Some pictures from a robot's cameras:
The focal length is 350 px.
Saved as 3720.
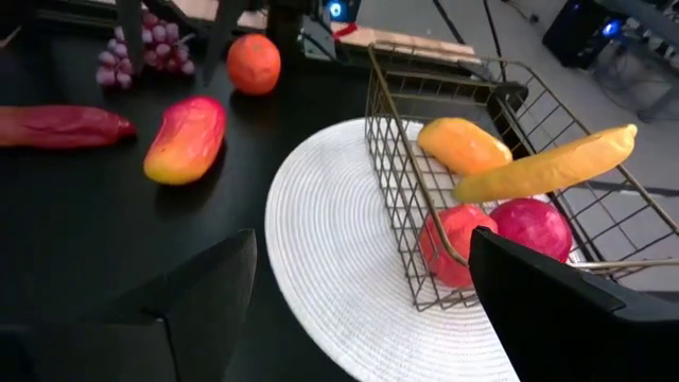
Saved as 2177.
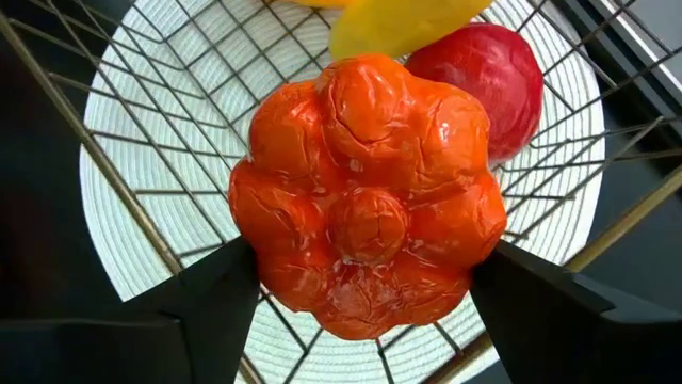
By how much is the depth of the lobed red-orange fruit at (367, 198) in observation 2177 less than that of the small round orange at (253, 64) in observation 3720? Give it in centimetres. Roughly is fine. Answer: 35
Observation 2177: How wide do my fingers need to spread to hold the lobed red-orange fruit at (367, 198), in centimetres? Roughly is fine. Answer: 6
